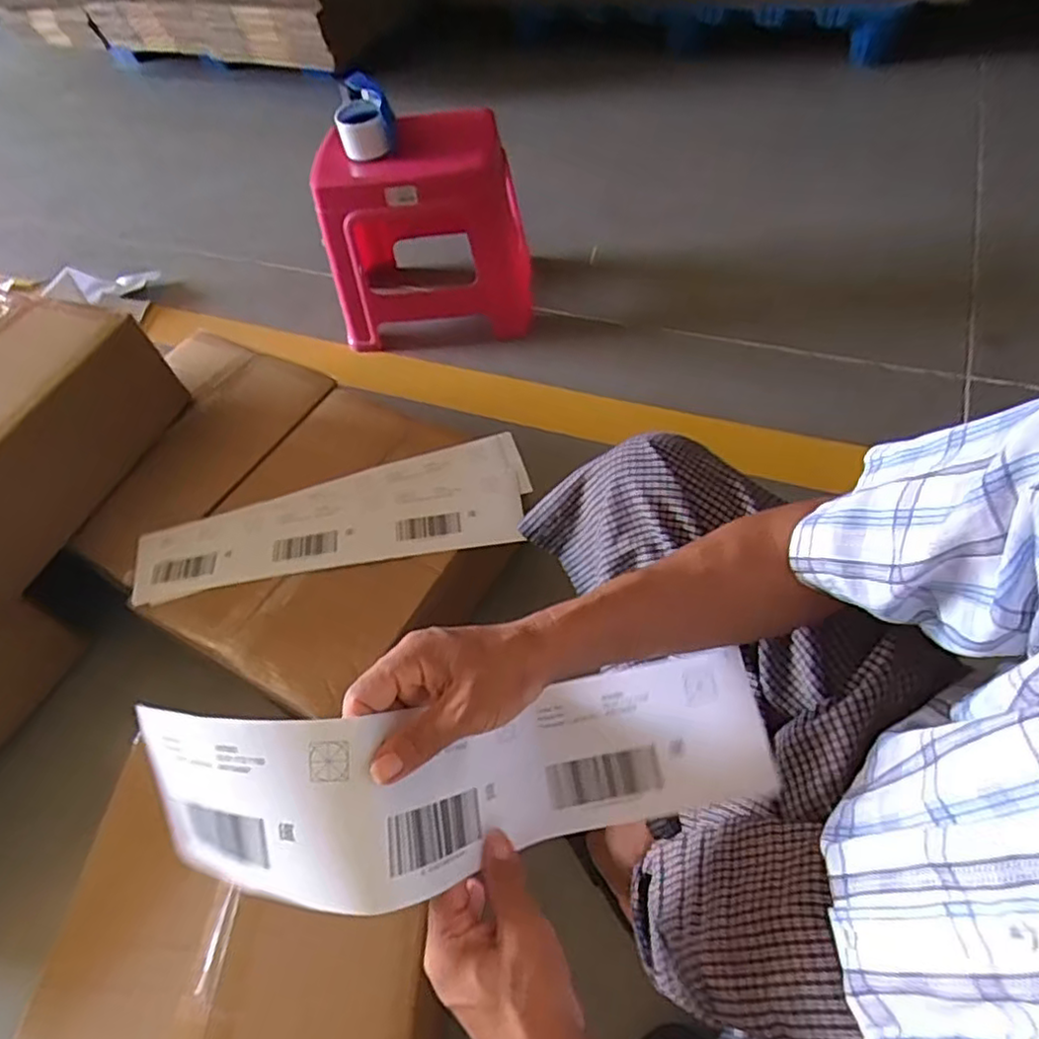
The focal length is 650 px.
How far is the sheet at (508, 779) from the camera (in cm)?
40.8
